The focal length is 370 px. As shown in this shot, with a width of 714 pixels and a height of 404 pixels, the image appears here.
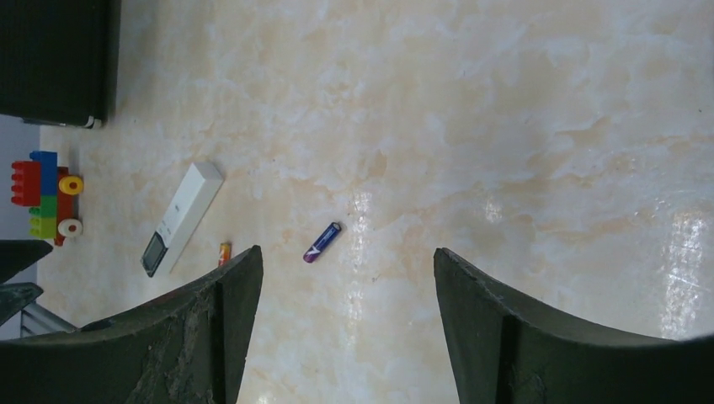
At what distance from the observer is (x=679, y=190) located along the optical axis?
7.61 inches

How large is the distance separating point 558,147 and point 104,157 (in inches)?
22.24

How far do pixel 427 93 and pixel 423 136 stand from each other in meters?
0.032

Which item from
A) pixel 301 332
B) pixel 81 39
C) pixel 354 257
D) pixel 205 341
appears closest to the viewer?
pixel 205 341

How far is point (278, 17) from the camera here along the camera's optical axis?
1.117ft

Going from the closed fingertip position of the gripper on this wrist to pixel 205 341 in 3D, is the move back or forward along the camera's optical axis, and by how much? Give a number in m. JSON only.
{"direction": "back", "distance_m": 0.058}

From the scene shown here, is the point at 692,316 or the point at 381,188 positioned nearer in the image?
the point at 692,316

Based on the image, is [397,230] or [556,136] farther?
[397,230]

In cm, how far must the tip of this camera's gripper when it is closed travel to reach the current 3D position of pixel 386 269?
14.2

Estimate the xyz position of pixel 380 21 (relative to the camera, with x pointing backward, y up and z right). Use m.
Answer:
(-0.286, 0.144, 0.018)

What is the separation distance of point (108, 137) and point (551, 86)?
552 mm

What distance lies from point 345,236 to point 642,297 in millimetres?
200

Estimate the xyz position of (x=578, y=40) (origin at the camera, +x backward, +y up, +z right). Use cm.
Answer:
(-21.7, 9.8, 13.3)

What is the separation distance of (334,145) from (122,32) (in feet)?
1.281

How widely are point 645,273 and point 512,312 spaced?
0.173 m

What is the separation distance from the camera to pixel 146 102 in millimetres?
458

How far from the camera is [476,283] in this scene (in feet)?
0.338

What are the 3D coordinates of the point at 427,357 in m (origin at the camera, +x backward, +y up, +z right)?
(-0.269, -0.113, 0.052)

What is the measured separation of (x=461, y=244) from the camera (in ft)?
0.835

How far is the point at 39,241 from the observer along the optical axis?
34.5cm

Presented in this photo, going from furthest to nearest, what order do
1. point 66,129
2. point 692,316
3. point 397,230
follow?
point 66,129 > point 397,230 > point 692,316

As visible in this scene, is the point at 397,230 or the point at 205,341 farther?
the point at 397,230

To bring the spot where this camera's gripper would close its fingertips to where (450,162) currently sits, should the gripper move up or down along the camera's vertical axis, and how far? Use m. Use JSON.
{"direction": "up", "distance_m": 0.051}

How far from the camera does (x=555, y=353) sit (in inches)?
2.41

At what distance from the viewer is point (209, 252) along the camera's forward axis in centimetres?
39.7

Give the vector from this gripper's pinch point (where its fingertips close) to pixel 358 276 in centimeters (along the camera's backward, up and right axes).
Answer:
(-15.0, -3.8, 0.5)

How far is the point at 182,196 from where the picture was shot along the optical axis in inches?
14.95
